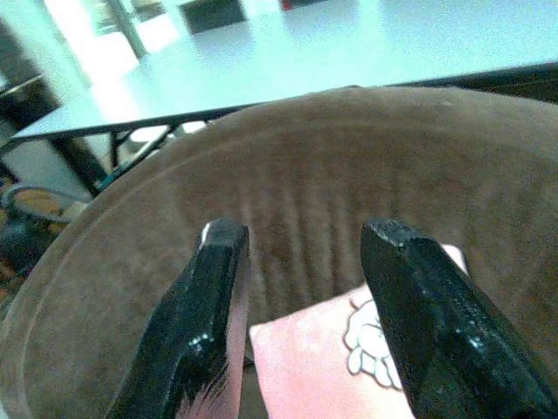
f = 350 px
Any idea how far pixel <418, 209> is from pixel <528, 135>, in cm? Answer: Approximately 11.8 centimeters.
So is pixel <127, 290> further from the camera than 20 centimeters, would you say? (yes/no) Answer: Yes.
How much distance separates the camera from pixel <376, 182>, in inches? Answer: Approximately 15.3 inches.
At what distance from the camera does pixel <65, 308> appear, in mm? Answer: Approximately 457 millimeters.
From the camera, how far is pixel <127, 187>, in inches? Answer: Approximately 20.0 inches.
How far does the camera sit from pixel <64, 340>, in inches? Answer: Approximately 17.9 inches.
